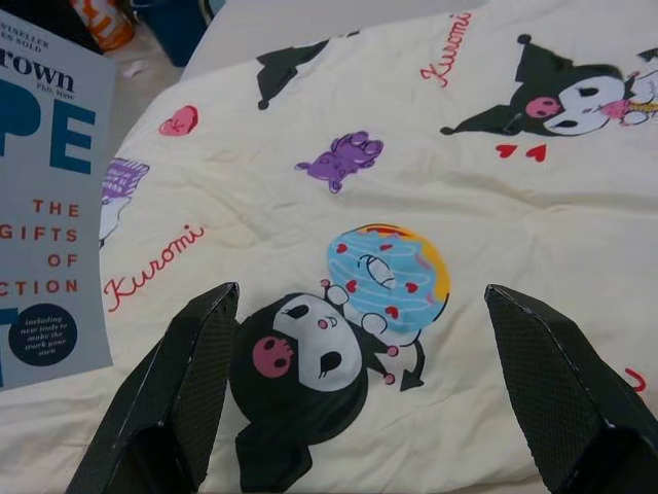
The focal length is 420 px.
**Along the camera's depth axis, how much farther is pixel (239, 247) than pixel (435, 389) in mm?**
~129 millimeters

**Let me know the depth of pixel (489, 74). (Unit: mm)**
~575 millimeters

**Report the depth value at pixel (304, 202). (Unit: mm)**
~521 millimeters

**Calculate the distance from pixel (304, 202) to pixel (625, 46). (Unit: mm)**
~444 millimeters

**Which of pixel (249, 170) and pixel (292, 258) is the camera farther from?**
pixel (249, 170)

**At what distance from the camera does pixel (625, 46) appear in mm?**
~530 millimeters

